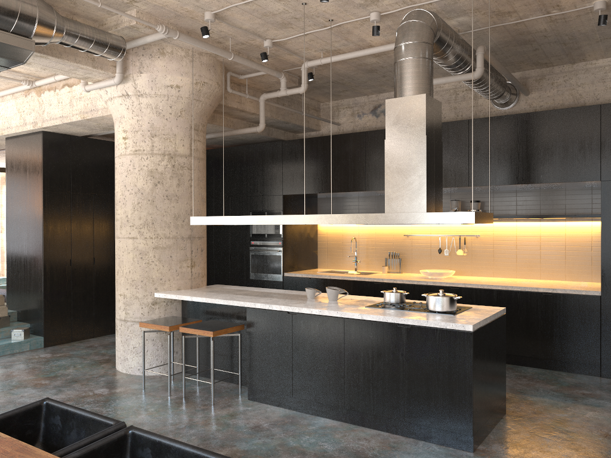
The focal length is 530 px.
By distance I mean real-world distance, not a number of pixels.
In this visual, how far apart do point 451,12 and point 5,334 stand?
6929mm

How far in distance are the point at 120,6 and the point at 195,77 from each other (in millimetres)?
1107

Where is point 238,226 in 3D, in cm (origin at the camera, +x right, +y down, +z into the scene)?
(-112, -4, 880)

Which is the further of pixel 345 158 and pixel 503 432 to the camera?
pixel 345 158

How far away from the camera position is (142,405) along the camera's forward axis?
498 cm

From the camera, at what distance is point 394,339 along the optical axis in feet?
13.9

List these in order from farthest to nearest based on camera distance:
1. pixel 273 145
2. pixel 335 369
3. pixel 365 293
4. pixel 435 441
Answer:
pixel 273 145
pixel 365 293
pixel 335 369
pixel 435 441

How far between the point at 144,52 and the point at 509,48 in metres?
4.22

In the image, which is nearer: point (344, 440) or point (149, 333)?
point (344, 440)

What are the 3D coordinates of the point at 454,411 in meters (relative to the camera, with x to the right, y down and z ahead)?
(1.12, 1.37, 3.97)

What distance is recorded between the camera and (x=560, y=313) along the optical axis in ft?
19.9

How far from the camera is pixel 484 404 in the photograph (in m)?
4.15

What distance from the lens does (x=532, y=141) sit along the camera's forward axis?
20.4 ft

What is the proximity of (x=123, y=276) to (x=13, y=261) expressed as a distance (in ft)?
9.16

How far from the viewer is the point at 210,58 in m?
6.13

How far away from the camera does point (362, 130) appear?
864 centimetres

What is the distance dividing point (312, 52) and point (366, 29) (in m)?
0.93

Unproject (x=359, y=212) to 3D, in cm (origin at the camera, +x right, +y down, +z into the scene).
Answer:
(88, -28, 866)

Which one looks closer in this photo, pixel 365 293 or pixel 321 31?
pixel 321 31

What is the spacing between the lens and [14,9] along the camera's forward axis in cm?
411

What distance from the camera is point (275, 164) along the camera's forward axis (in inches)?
329

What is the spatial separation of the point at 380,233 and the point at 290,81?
278 cm

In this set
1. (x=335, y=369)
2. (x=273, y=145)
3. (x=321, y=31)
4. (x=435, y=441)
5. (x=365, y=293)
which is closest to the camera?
(x=435, y=441)
